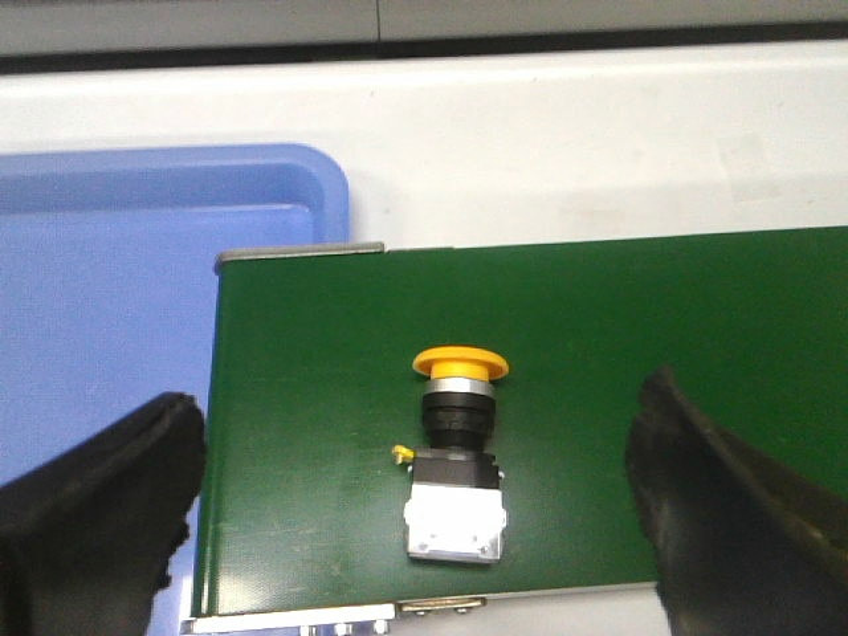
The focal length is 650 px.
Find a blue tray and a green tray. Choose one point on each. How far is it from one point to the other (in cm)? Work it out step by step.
Blue tray: at (113, 235), depth ≈ 38.4 cm
Green tray: at (316, 390), depth ≈ 27.5 cm
Gap across the image ≈ 15.6 cm
Depth gap = 38.4 - 27.5 = 10.9 cm
Total distance = √(gap across the image² + depth gap²) = √(15.6² + 10.9²) = 19.0 cm
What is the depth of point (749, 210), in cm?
39.3
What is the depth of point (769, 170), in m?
0.41
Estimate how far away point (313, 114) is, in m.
0.43
